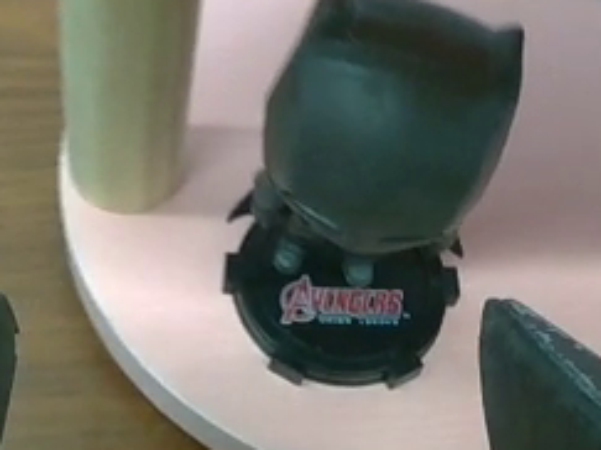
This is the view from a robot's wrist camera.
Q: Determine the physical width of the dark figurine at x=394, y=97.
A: 0.037 m, roughly.
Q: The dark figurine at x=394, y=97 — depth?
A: It's roughly 0.162 m from the lens.
